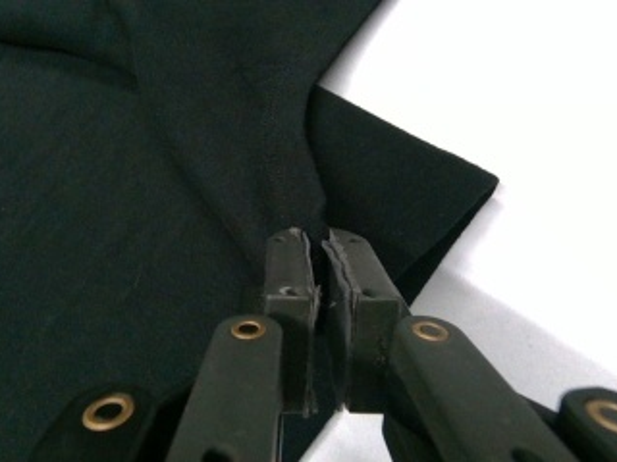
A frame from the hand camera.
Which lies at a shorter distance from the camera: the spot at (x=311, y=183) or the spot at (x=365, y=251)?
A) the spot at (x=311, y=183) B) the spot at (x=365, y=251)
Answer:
B
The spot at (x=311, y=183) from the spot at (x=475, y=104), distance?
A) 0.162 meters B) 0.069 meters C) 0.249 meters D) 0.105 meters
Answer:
B
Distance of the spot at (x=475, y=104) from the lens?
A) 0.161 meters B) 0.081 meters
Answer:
A
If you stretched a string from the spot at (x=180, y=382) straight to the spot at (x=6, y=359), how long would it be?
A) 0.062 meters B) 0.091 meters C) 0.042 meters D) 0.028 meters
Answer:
B
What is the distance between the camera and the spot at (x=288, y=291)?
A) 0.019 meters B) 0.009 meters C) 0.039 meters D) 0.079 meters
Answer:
D
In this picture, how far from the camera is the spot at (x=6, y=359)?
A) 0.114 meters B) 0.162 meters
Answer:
B
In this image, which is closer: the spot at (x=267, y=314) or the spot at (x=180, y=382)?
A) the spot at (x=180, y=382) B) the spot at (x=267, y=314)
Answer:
B
